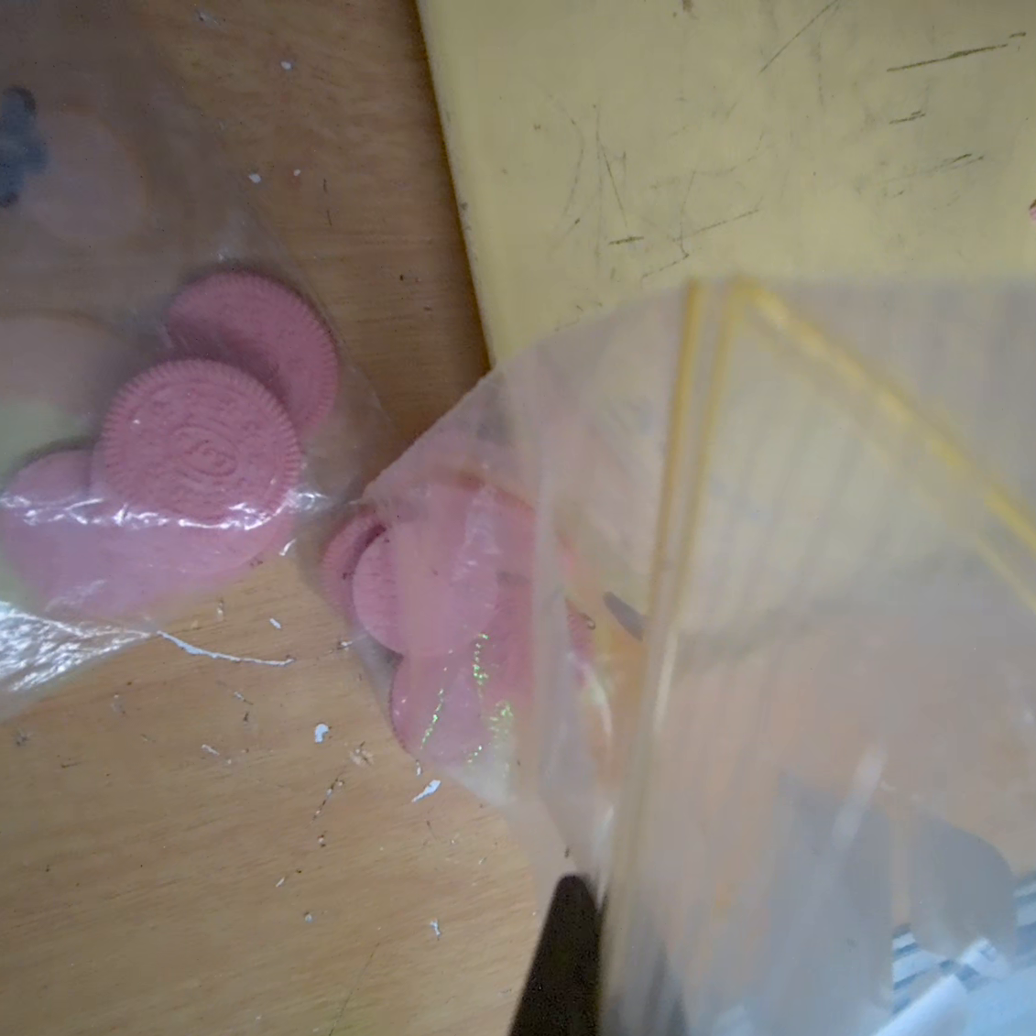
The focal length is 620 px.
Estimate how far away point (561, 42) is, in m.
0.164
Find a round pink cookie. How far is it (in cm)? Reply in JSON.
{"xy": [239, 318], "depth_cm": 16.4}
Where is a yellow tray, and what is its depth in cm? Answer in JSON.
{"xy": [672, 139], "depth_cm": 18.2}
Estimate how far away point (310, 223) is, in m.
0.162
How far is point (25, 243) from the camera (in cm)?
14.5
